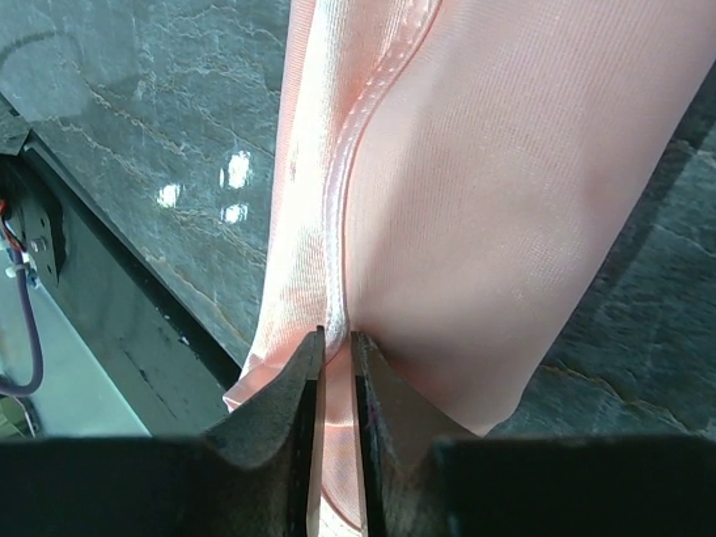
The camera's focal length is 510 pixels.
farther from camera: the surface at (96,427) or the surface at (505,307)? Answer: The surface at (96,427)
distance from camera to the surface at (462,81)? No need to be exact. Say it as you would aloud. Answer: One hundred four millimetres
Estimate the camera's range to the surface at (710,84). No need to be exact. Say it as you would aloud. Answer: Eighty-one millimetres
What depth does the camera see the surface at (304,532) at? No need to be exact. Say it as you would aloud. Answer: Eighty-five millimetres
